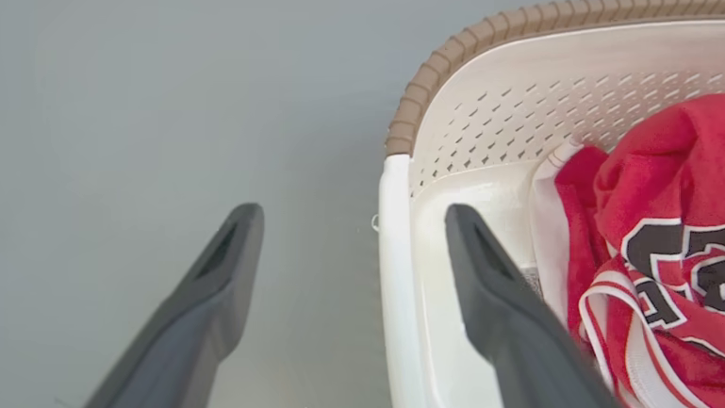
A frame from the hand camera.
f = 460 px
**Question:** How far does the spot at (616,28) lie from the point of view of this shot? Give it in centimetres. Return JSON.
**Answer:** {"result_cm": 19.8}

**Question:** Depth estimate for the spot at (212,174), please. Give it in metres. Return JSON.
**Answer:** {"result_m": 0.322}

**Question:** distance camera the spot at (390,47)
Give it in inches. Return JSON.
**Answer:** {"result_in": 13.1}

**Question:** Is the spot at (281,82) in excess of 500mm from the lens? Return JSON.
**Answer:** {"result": false}

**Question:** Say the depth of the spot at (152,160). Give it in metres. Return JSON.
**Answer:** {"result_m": 0.322}

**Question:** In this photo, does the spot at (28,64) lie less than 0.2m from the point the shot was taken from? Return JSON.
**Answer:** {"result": false}

